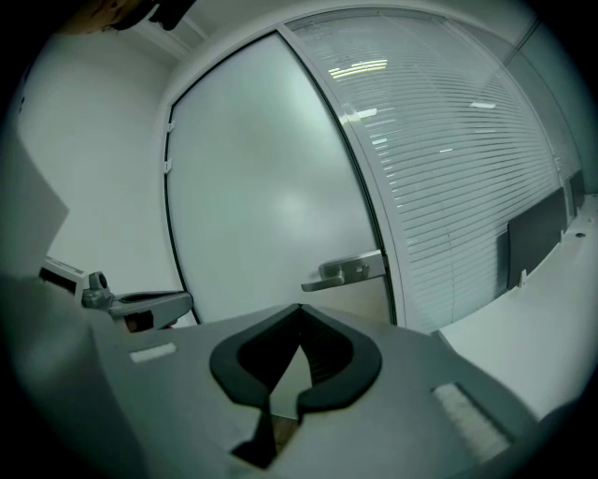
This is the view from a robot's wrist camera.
Give a pixel on the handle, and its distance along the optical axis in cm.
(343, 271), 35.2 centimetres
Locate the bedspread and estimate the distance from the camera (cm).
This photo doesn't show any bedspread.
